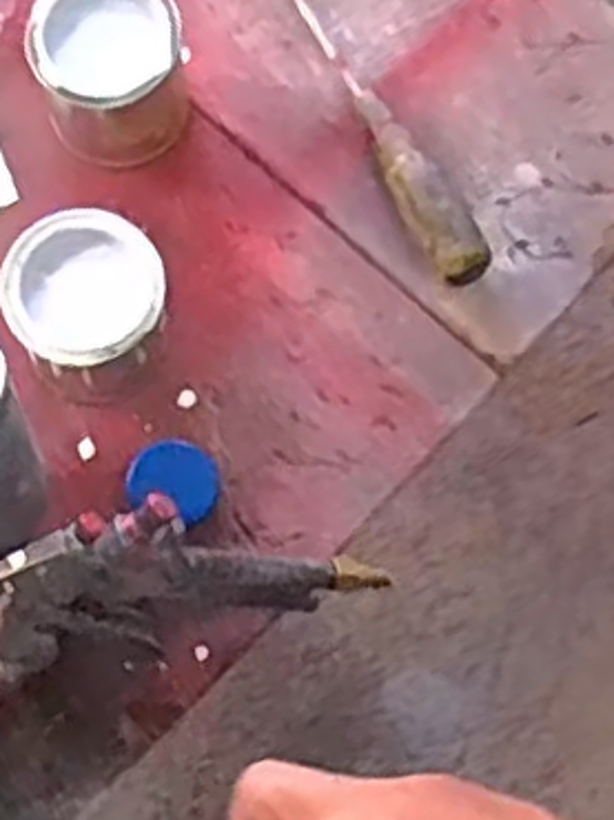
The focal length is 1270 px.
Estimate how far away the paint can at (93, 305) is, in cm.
62.1
